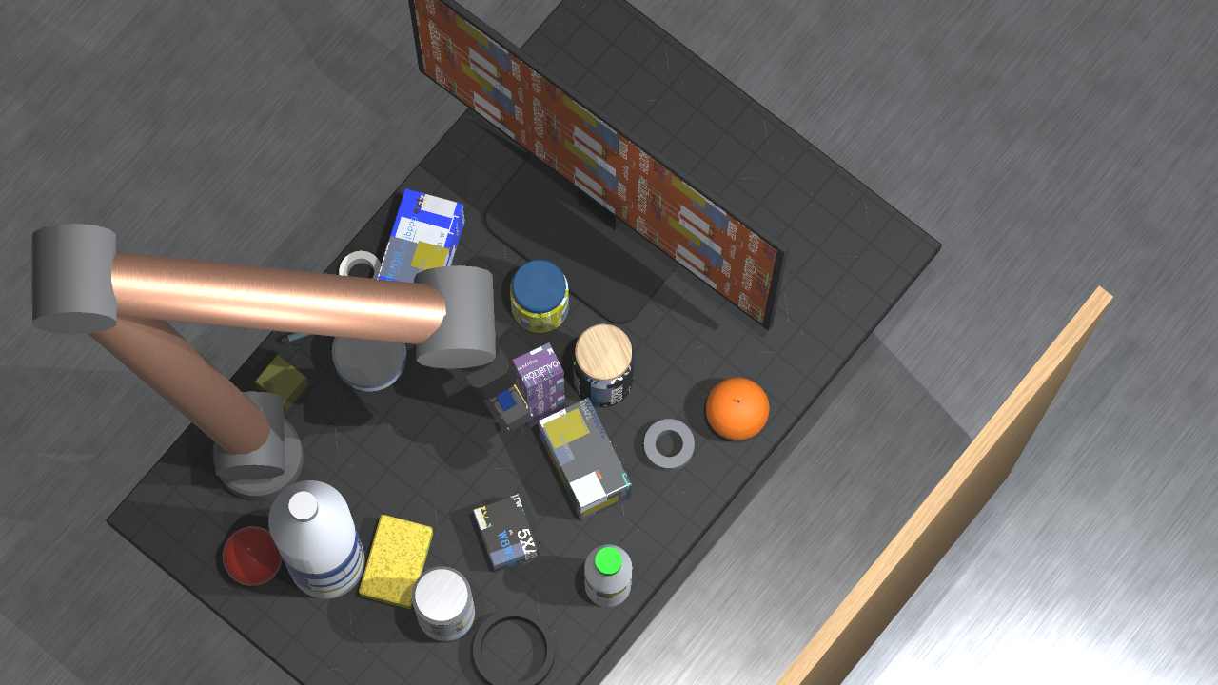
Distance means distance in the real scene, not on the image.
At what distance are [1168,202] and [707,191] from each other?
1.38m

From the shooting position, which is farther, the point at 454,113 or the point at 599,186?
the point at 454,113

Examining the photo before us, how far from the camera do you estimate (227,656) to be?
4378 millimetres

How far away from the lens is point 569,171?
3.64m

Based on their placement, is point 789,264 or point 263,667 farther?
point 263,667

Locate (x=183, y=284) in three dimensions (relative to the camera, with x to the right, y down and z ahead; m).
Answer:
(-0.396, -0.054, 2.981)

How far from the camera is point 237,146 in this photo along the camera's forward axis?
456.5 centimetres

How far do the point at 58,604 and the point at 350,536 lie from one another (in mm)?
1045

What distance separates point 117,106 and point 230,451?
1.17 m

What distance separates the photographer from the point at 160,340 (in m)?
3.14

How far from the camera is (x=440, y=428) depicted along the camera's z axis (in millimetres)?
3715

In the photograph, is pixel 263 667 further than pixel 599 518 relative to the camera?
Yes

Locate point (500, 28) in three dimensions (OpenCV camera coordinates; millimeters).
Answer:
(-156, -453, 4613)

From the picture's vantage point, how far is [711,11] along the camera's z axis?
4621 mm

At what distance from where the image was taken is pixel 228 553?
3.62 m

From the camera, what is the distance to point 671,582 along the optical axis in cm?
440.8

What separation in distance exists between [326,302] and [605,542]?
0.73 metres
